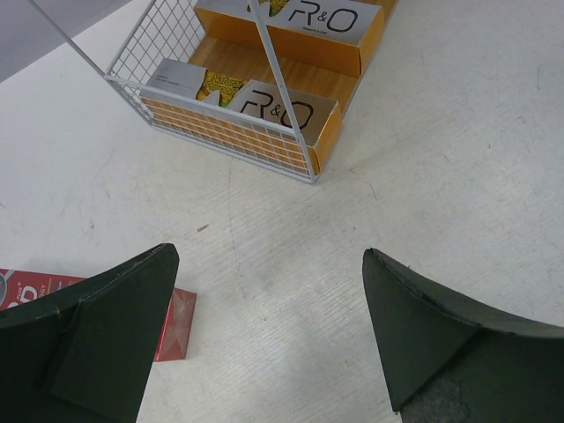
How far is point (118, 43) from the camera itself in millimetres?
439

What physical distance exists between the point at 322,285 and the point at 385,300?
0.544 ft

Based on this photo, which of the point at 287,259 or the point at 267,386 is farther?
the point at 287,259

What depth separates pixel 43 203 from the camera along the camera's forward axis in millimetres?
378

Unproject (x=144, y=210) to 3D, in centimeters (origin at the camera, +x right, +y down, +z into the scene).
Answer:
(-13.5, -0.5, 34.5)

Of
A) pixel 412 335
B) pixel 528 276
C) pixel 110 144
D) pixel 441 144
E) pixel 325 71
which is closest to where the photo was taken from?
pixel 412 335

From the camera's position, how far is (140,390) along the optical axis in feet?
0.372

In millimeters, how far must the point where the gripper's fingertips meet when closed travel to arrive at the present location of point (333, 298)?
145

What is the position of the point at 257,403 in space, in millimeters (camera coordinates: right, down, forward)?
(-17, 144, 263)

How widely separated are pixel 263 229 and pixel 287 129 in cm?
10.1

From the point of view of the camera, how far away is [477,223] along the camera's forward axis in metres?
0.271

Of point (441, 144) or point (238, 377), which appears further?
point (441, 144)

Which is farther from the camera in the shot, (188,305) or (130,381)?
(188,305)

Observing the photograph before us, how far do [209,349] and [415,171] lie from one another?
9.03 inches

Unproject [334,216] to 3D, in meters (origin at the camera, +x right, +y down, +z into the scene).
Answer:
(0.047, 0.001, 0.300)

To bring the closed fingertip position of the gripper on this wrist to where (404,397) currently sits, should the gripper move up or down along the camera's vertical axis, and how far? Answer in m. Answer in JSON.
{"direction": "down", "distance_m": 0.036}

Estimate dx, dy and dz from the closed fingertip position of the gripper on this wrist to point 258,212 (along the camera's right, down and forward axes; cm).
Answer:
(-1.5, -2.0, 16.7)

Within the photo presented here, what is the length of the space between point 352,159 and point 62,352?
278mm

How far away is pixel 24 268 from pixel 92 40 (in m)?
0.302

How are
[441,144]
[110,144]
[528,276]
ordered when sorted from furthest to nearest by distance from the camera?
[110,144]
[441,144]
[528,276]

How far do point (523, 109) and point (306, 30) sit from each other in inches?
7.86

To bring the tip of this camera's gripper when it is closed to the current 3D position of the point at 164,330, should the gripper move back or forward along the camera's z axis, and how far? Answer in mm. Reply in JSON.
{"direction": "forward", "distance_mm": 107}

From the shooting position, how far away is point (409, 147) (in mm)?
305

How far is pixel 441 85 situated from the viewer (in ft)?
1.042

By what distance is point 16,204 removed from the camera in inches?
15.20

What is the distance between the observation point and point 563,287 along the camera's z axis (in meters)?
0.244

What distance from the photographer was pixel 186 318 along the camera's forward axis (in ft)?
0.942
